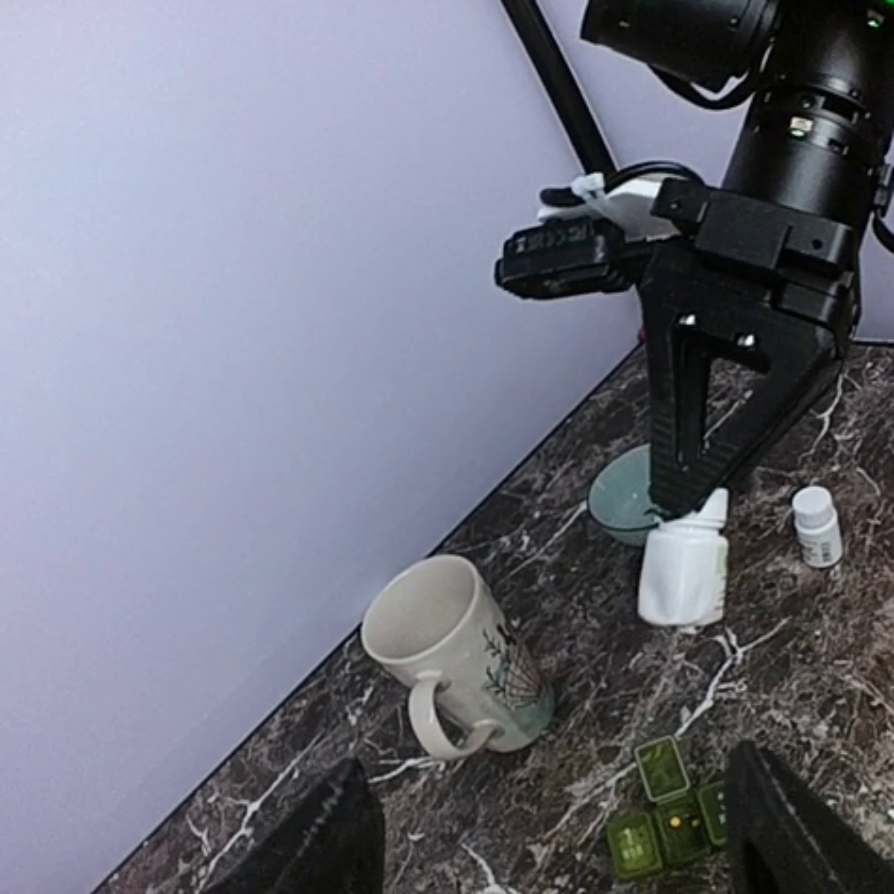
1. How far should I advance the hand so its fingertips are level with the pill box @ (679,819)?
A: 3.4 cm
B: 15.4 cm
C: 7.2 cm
B: 15.4 cm
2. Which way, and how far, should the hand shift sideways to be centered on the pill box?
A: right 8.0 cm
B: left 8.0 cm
A: right 8.0 cm
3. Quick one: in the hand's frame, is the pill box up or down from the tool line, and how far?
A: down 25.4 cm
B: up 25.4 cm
A: down 25.4 cm
